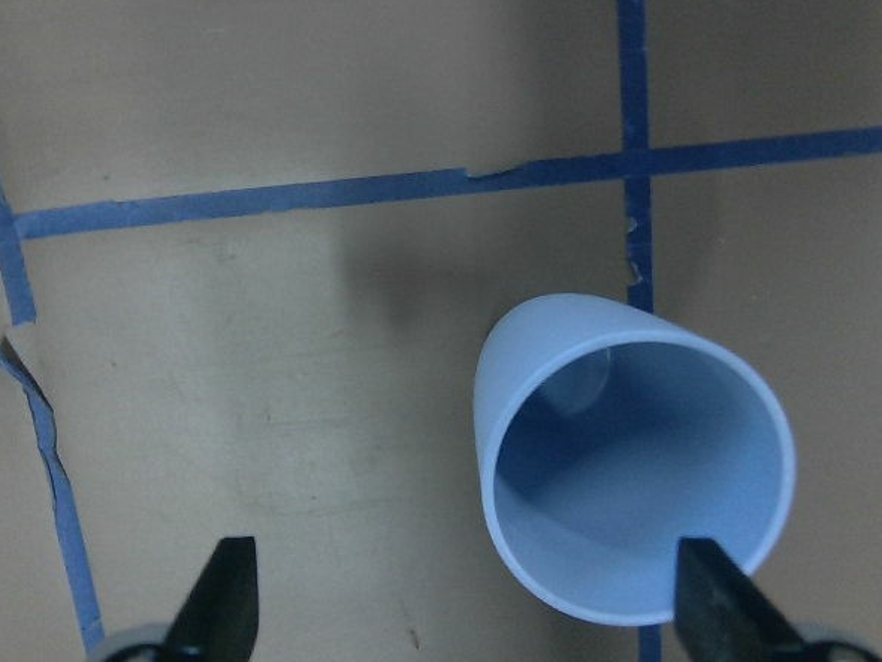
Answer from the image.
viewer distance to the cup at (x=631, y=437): 0.252 m.
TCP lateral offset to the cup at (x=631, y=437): 0.069 m to the right.
